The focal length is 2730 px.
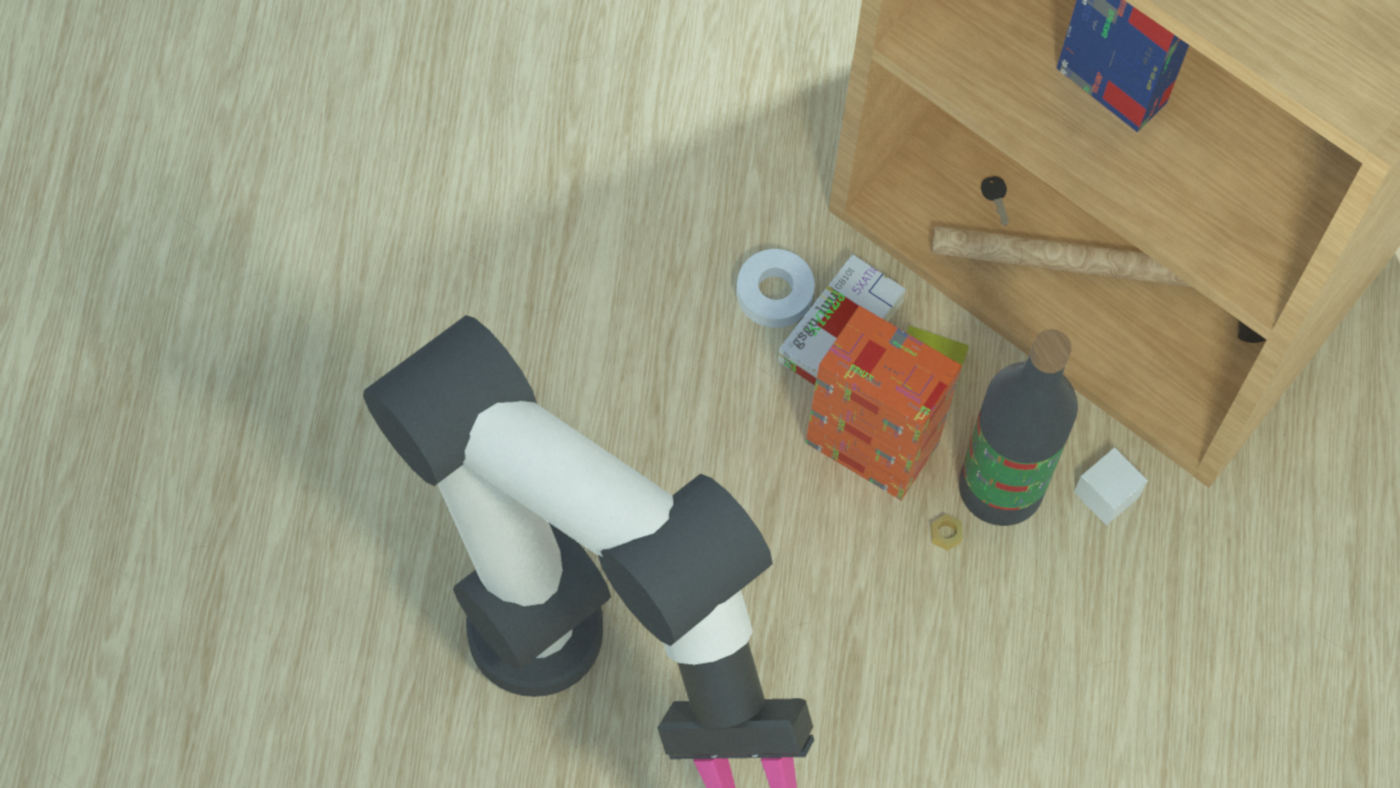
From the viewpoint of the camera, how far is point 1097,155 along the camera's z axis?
7.118 ft

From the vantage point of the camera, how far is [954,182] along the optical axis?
2.49m

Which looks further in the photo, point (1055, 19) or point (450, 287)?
point (450, 287)

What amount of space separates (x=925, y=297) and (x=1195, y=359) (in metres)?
0.25

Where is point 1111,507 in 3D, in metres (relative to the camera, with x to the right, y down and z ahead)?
(0.354, 0.098, 2.346)

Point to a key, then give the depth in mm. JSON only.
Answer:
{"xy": [996, 195], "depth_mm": 2481}

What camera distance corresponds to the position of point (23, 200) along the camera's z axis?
2473 mm

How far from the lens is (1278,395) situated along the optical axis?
2.39 m

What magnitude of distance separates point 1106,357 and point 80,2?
1007 millimetres

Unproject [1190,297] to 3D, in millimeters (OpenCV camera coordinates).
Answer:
(441, -87, 2450)

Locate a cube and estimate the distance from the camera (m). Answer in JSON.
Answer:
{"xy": [1110, 486], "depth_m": 2.352}

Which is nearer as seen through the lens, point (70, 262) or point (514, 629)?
point (514, 629)

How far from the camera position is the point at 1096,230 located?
2474 millimetres

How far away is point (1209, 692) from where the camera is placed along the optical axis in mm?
2325

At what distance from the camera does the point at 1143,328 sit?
7.996 ft

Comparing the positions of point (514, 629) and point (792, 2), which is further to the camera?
point (792, 2)

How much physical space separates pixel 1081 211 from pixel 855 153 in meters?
0.24

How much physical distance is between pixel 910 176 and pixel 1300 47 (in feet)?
2.15

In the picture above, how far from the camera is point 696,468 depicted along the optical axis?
7.845ft
